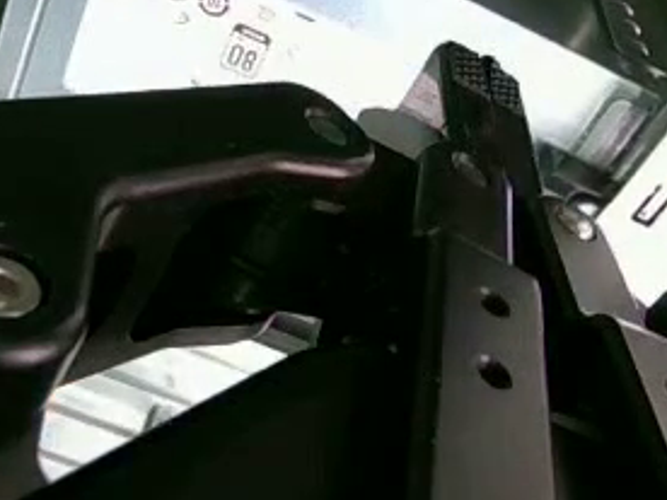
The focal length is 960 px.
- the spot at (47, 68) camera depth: 9 in
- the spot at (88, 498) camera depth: 3 in
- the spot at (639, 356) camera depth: 4 in
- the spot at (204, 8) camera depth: 8 in
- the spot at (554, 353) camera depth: 4 in
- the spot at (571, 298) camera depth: 4 in
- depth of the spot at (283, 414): 3 in
